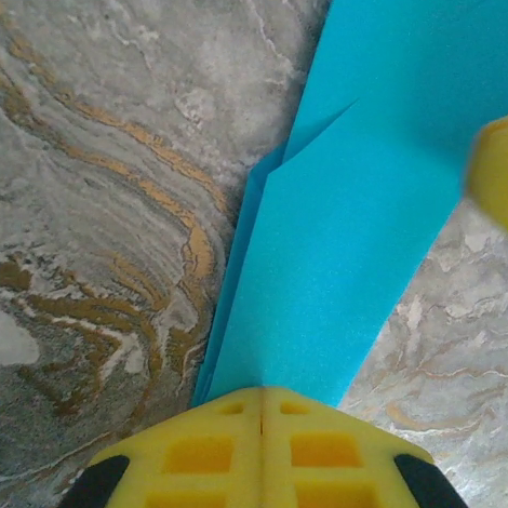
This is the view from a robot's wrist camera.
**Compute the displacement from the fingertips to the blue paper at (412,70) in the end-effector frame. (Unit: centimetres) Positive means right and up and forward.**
[3.4, 6.8, 3.4]

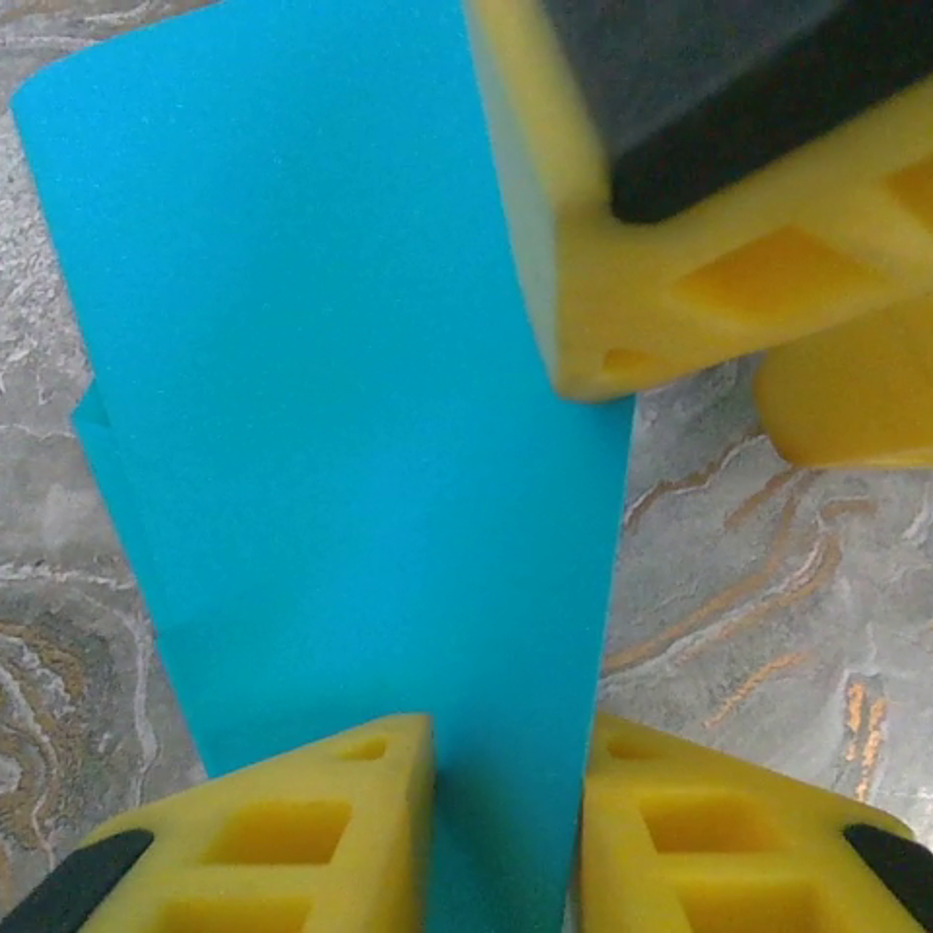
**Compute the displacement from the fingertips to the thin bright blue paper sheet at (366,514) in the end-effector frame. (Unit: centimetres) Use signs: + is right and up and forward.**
[-1.7, 2.1, 2.3]

